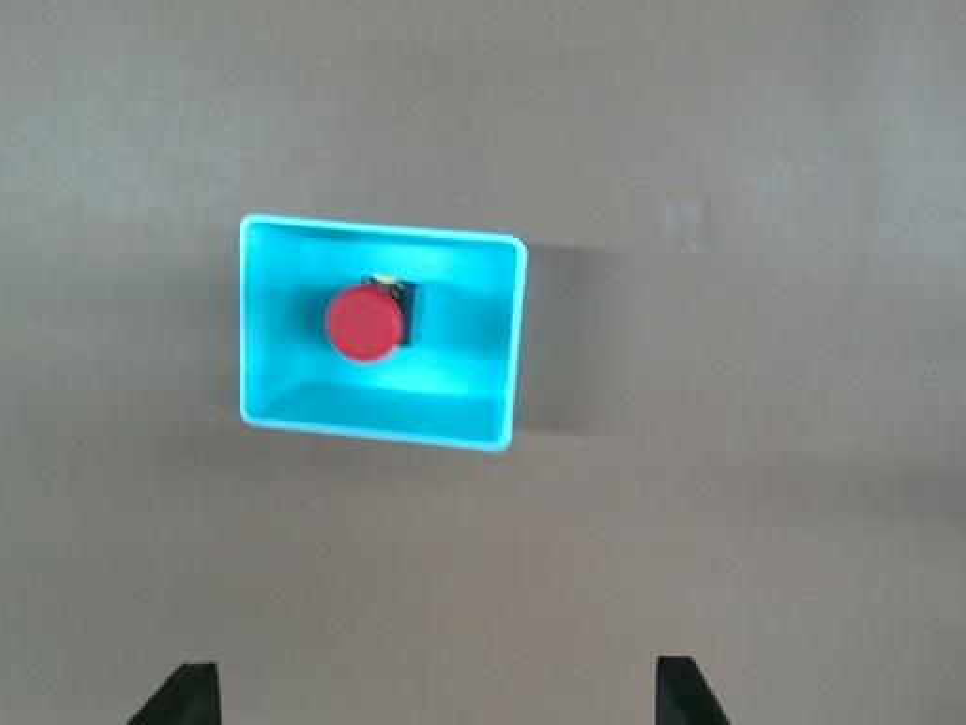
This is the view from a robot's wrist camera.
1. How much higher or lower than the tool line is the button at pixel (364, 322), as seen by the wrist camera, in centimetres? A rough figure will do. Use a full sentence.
The gripper's vertical error to the button at pixel (364, 322), expressed in its own frame, is 8 cm up.
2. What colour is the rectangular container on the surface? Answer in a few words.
Bright light blue
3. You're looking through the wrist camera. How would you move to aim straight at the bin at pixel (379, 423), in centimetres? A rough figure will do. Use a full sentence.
In its own frame, the gripper should go toward the bin at pixel (379, 423) by 5 cm left and 3 cm up.
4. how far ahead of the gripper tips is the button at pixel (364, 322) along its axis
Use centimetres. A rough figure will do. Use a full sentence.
For the fingertips to be even with the button at pixel (364, 322), the arm must advance 20 cm.
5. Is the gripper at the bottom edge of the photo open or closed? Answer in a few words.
It is open
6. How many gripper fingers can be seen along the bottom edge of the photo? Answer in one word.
Two
